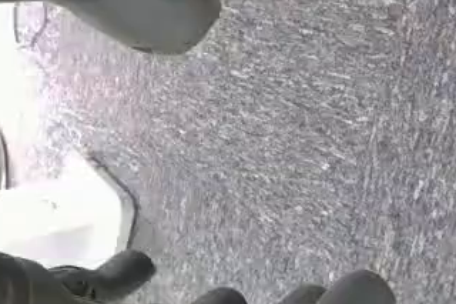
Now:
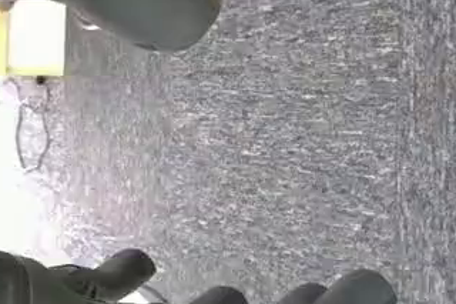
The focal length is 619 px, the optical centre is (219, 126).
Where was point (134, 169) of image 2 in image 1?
[125, 67]
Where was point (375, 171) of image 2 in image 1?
[353, 118]
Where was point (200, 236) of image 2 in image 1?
[177, 143]
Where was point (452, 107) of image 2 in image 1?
[439, 72]
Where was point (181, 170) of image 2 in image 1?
[170, 77]
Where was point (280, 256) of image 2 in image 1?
[248, 178]
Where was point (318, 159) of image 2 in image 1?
[302, 94]
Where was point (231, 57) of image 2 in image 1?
out of view
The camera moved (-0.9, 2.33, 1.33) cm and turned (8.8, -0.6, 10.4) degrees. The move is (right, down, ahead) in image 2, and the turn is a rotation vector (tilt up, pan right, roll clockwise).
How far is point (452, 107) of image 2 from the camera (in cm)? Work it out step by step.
Match in image 1: (439, 72)
Lens distortion: small
Without the rotation = (439, 72) rotated by (-8.8, 0.6, -10.4) degrees = (440, 127)
Parallax in y = 127 − 107 = 20 px
Pixels from centre = 127 − 126 = 1 px
Depth = (focal length × move down − pixels from centre × move ahead) / parallax = (619 × 2.33 − 1 × 1.33) / 20 = (1442.27 − 1.33) / 20 = 1440.94 / 20 = 72.0 cm
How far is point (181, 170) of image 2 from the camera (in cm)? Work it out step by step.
Match in image 1: (170, 77)
Lens distortion: small
Without the rotation = (170, 77) rotated by (-8.8, 0.6, -10.4) degrees = (177, 181)
Parallax in y = 181 − 170 = 11 px
Pixels from centre = 181 − 126 = 55 px
Depth = (focal length × move down − pixels from centre × move ahead) / parallax = (619 × 2.33 − 55 × 1.33) / 11 = (1442.27 − 73.15) / 11 = 1369.12 / 11 = 124.5 cm
